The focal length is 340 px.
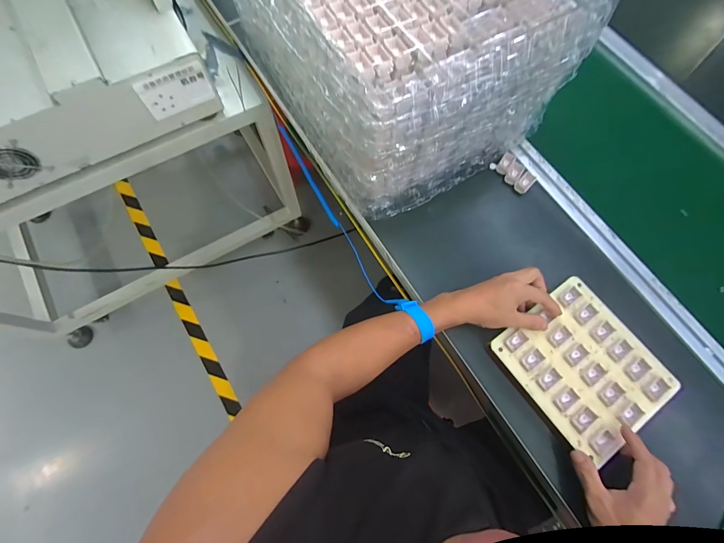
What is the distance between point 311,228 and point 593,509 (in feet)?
3.718

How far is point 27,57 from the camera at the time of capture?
0.557 m

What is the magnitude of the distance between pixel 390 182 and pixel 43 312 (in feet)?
4.194

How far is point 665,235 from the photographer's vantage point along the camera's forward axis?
2.814ft

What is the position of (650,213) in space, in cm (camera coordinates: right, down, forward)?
(72.8, -14.7, 85.8)

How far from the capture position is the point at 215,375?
3.865 feet

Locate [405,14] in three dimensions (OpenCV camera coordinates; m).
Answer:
(0.052, -0.311, 0.412)

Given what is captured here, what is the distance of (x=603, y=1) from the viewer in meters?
0.412

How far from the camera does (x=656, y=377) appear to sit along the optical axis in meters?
0.469

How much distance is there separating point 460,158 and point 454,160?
12 millimetres

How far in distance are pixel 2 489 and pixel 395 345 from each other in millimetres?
2142

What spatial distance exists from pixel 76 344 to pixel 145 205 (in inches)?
22.66

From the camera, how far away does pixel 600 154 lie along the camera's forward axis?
2.998 feet

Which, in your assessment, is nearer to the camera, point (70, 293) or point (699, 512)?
point (699, 512)

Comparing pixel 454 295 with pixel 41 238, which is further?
pixel 41 238

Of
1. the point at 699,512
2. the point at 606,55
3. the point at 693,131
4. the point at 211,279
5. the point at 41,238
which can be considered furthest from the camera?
the point at 41,238

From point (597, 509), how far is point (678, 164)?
723 millimetres

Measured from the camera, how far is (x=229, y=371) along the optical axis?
1185 mm

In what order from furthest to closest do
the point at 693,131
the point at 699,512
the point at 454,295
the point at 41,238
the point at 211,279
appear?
the point at 41,238, the point at 211,279, the point at 693,131, the point at 699,512, the point at 454,295

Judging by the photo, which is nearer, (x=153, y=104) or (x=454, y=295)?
(x=454, y=295)

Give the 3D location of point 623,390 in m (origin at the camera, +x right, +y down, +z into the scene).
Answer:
(0.355, 0.162, 0.461)

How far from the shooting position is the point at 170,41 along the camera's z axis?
1.966 feet

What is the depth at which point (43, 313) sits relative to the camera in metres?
1.114
